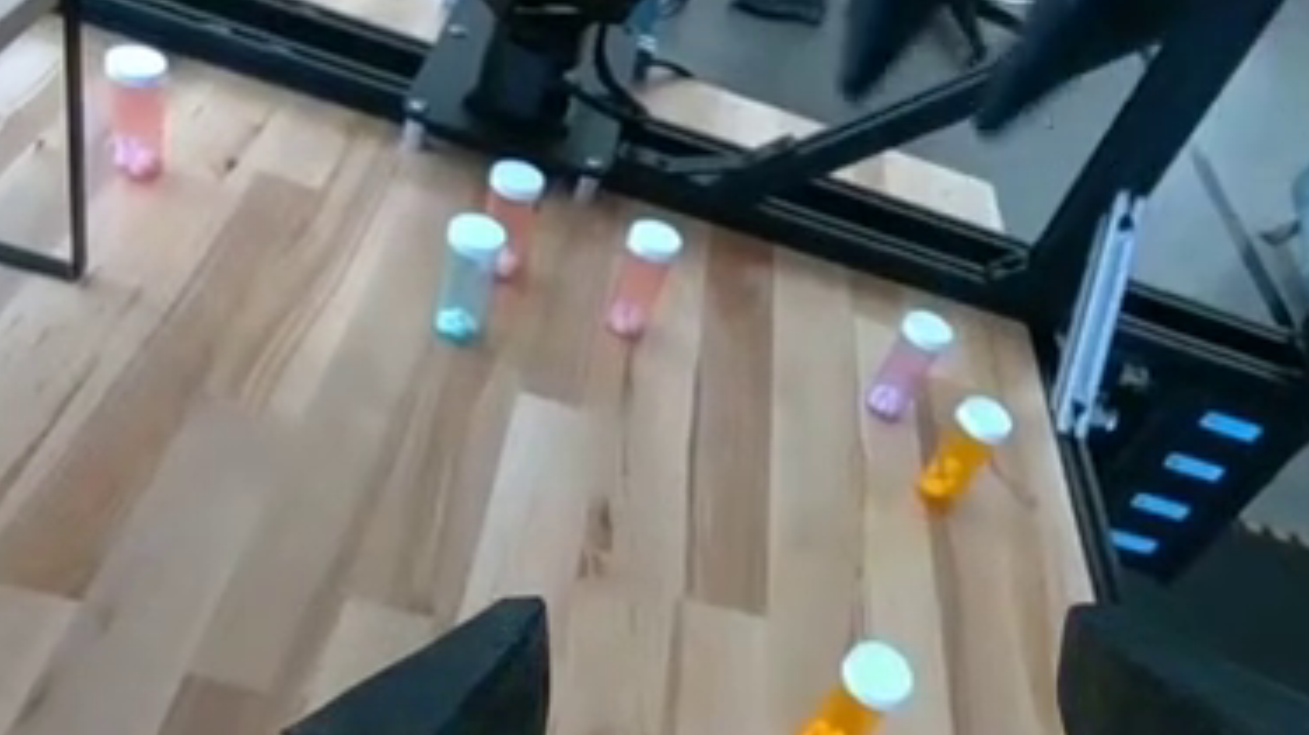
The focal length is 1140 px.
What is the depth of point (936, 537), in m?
0.591
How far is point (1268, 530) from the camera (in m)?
2.144
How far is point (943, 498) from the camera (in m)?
0.608
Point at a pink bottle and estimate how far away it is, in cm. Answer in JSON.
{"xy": [922, 334], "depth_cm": 61.4}
